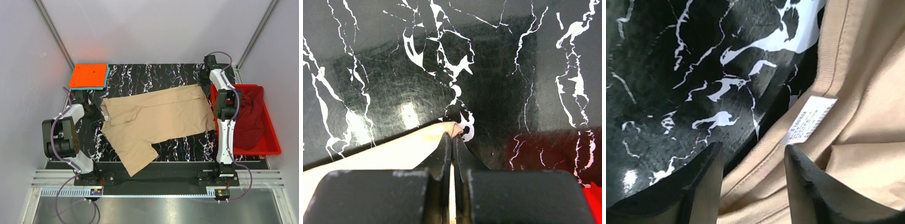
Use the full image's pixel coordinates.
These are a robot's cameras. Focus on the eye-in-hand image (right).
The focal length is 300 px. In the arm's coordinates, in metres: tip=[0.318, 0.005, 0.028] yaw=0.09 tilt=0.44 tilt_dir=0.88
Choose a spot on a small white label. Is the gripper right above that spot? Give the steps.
Small white label: at (809, 120)
Where the gripper would land: (744, 132)
Gap right in the image ≈ 0.032 m
Gap up in the image ≈ 0.009 m
Image right, in the arm's axes = (cos(yaw), sin(yaw)) = (cos(0.09), sin(0.09)) = (0.996, 0.090)
Image up, in the arm's axes = (-sin(yaw), cos(yaw)) = (-0.090, 0.996)
Move = gap right × image right + gap up × image up = 0.032 × (0.996, 0.090) + 0.009 × (-0.090, 0.996) = (0.031, 0.012) m
Target = tip + move = (0.318, 0.005) + (0.031, 0.012) = (0.349, 0.017) m
Distance to move = √(0.031² + 0.012²) = 0.033 m
Lined up (within 0.02 m)? 0.033 ≥ 0.02, so no
